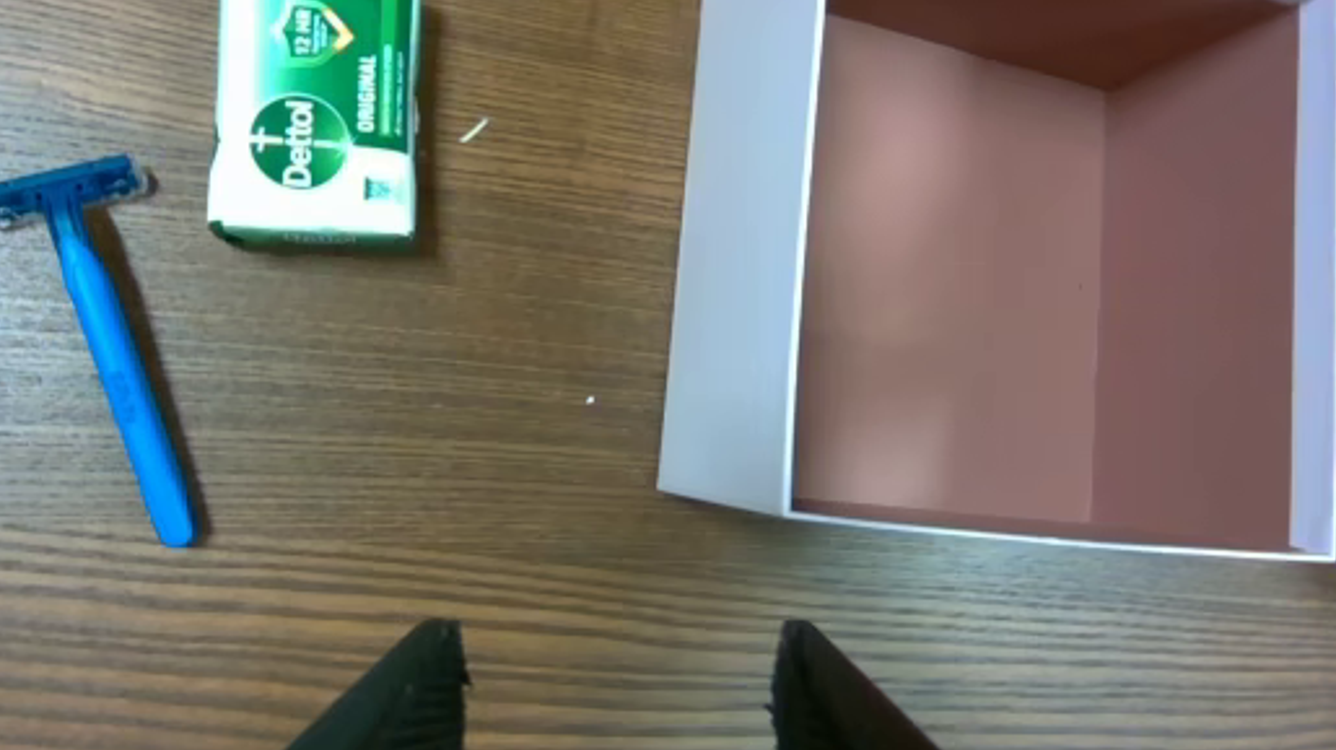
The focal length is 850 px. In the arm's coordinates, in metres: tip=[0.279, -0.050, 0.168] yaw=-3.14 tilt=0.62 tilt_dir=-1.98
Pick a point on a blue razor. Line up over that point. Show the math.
Blue razor: pixel (55, 193)
Going straight down, the gripper lands at: (461, 522)
Error right in the picture ≈ -0.117 m
Error up in the picture ≈ 0.093 m
Picture right, in the arm's axes = (cos(yaw), sin(yaw)) = (cos(-3.14), sin(-3.14)) = (-1.000, -0.002)
Picture up, in the arm's axes = (-sin(yaw), cos(yaw)) = (0.002, -1.000)
Move = error right · picture right + error up · picture up = -0.117 · (-1.000, -0.002) + 0.093 · (0.002, -1.000) = (0.117, -0.093) m
Goal = tip + move = (0.279, -0.050) + (0.117, -0.093) = (0.396, -0.143) m
Length of the move = √(0.117² + (-0.093)²) = 0.149 m
Already lined up (within 0.02 m)? 0.149 ≥ 0.02, so no
